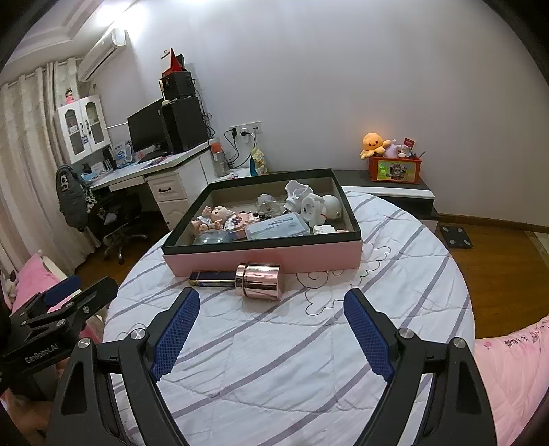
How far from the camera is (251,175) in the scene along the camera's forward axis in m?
1.392

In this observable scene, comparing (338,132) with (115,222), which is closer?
(338,132)

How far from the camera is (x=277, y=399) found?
0.152m

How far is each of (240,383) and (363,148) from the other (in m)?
1.342

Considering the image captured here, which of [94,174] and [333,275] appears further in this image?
[94,174]

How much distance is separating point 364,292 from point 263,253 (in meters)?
0.136

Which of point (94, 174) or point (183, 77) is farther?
point (94, 174)

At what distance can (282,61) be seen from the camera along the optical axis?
1.031m

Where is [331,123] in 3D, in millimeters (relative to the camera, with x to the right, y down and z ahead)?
(405, -735, 1215)

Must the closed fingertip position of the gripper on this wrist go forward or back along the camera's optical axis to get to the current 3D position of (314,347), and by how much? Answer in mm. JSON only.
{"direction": "forward", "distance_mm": 62}

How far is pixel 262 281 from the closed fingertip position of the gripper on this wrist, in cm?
10.9

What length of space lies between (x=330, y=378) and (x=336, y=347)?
0.035 meters

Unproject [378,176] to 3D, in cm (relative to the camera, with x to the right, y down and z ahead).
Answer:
(65.7, -35.7, 113.2)

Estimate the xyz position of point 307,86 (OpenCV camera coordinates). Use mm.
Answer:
(240, -958, 1105)

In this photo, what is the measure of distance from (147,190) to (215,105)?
1.240 metres

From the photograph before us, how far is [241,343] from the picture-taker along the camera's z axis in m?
0.208

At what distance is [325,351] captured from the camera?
0.608 ft

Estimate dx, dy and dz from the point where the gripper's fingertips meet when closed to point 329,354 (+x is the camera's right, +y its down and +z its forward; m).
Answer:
(0.057, 0.082, 0.052)

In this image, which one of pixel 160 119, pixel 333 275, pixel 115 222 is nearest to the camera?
pixel 333 275

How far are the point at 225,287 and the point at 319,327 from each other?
0.138 m

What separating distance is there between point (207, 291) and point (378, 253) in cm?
25.0

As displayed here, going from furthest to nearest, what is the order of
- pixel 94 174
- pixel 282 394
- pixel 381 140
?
pixel 94 174, pixel 381 140, pixel 282 394

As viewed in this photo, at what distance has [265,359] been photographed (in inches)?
7.43

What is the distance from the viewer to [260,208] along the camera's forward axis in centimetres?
39.9

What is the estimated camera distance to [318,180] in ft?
1.426

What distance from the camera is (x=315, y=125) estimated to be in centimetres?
125.4

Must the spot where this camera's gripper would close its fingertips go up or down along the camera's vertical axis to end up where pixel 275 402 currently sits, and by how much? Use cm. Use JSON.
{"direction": "down", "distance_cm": 11.6}
